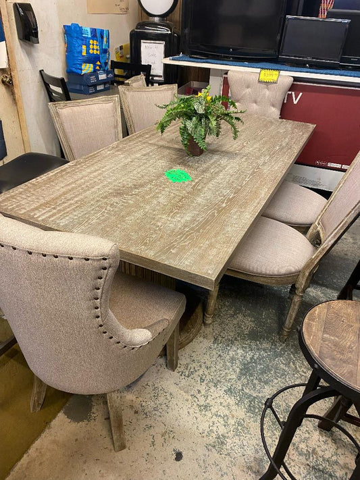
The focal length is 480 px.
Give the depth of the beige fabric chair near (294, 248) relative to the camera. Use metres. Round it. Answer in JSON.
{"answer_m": 2.3}
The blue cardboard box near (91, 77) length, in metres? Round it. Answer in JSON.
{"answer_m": 0.4}
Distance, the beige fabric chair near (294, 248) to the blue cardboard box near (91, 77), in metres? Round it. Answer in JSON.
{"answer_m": 2.2}
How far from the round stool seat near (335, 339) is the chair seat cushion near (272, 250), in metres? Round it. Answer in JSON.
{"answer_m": 0.7}
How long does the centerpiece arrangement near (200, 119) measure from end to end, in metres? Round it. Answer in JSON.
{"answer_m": 0.4}
